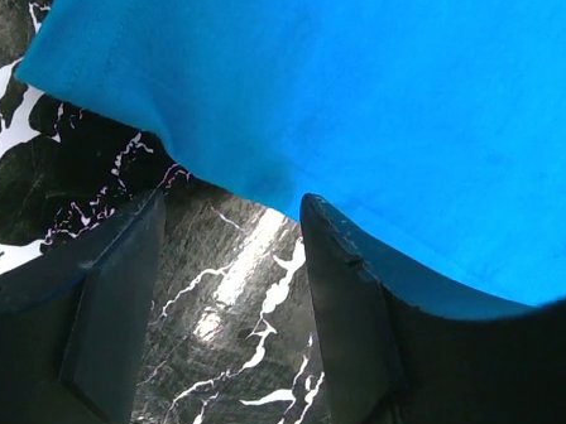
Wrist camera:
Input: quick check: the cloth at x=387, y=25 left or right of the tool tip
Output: right
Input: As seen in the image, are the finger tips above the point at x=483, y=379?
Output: yes
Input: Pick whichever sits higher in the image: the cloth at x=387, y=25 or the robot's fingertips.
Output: the cloth at x=387, y=25
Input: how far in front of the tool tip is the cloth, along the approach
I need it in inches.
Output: ~2.1 inches
